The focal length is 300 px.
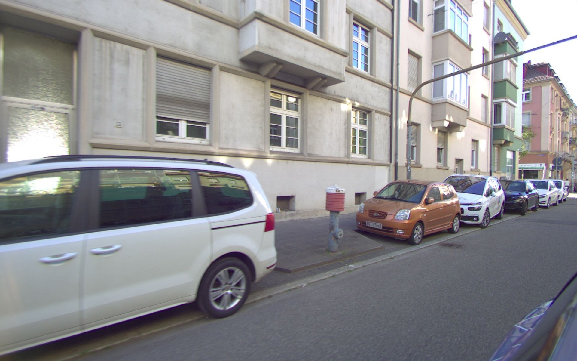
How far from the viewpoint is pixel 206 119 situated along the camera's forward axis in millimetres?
7546

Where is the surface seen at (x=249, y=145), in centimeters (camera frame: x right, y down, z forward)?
(-97, -85, 829)

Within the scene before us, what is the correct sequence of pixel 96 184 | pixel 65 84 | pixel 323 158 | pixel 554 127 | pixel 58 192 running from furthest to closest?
pixel 554 127, pixel 323 158, pixel 65 84, pixel 96 184, pixel 58 192

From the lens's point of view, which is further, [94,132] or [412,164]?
[412,164]

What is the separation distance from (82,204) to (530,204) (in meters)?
17.1

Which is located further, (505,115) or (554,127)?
(554,127)

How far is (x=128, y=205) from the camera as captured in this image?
2732 mm

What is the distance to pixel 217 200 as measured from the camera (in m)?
3.29

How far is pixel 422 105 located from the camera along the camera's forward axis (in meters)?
15.0

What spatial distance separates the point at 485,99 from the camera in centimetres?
2187

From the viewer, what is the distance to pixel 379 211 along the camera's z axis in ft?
24.0

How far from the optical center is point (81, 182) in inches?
101

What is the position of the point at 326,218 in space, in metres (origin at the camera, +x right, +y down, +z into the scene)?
(1.33, 1.27, 9.45)

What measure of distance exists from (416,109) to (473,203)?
228 inches

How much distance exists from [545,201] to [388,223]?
49.1ft

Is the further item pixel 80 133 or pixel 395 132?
pixel 395 132

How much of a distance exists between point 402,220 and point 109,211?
6.13 meters

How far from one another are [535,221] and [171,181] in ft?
42.2

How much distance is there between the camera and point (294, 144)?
10035mm

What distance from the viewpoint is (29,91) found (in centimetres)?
565

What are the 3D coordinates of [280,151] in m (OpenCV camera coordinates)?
(-0.13, -0.73, 8.99)

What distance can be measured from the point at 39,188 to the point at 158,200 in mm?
923

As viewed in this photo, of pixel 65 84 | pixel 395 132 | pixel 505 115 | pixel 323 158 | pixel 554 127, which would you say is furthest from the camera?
pixel 554 127
